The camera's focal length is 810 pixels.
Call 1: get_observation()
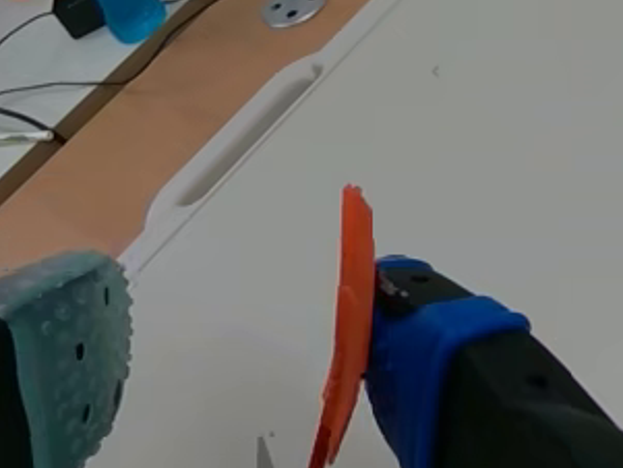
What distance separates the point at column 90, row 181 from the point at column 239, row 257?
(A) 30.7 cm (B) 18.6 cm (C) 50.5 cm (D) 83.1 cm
C
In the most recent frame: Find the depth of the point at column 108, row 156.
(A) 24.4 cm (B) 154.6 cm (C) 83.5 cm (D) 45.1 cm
C
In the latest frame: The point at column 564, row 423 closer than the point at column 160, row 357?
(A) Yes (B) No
A
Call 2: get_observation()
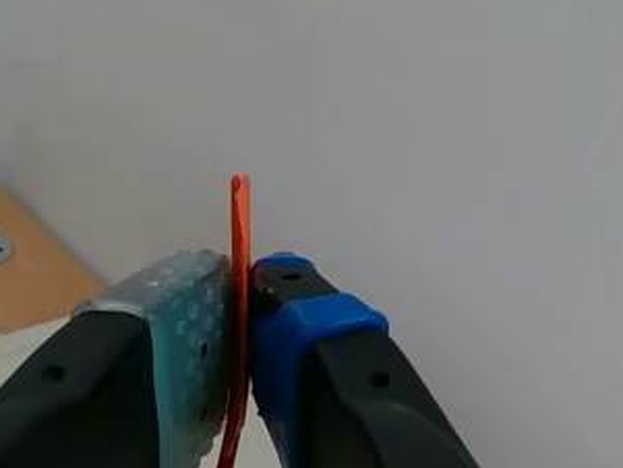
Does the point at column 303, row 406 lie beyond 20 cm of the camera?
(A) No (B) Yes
A
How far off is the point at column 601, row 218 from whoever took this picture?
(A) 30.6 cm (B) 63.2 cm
B
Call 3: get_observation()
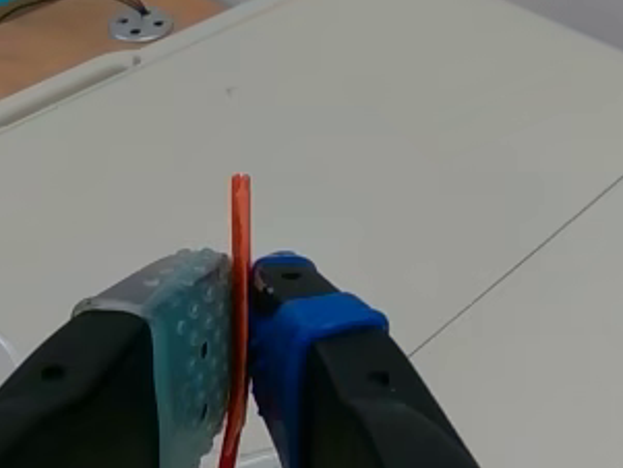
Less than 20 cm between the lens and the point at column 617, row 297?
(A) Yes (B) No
B
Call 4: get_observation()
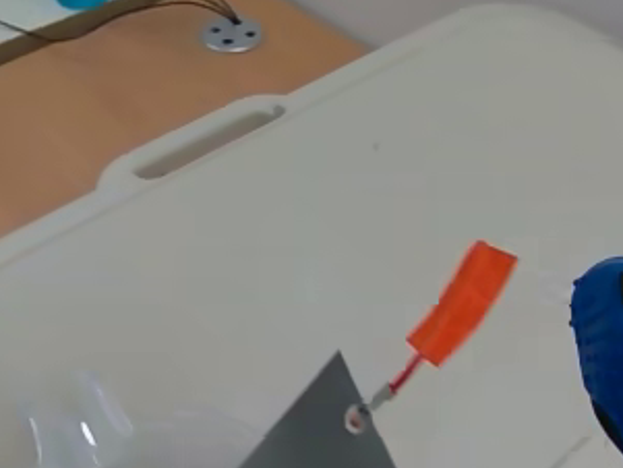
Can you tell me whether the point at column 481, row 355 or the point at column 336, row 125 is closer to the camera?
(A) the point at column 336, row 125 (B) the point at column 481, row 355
B
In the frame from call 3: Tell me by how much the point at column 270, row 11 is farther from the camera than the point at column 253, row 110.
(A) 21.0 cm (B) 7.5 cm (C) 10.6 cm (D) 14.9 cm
B
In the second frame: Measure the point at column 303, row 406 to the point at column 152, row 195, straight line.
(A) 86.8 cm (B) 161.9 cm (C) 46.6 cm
A
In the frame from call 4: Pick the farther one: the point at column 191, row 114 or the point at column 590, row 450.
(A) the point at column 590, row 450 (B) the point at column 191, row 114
B
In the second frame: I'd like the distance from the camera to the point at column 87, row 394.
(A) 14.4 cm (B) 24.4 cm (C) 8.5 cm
C
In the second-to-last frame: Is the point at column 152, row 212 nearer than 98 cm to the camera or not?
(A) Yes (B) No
A
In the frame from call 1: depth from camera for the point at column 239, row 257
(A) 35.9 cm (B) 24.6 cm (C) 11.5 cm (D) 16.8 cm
A
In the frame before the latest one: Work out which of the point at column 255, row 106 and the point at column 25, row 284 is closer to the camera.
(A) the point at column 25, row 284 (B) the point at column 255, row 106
A
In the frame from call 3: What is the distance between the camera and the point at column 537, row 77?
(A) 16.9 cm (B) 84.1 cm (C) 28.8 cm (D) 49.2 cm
D
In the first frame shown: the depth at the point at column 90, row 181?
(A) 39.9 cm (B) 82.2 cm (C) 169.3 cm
B
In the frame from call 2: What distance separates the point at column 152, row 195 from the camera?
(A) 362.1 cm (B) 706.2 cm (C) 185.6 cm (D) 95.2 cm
D
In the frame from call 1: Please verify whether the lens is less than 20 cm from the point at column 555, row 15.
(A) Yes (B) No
B
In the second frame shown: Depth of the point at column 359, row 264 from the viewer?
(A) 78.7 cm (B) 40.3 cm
A
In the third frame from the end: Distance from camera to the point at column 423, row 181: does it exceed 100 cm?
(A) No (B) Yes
A
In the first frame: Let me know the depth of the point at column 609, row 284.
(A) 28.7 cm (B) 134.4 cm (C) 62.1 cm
A
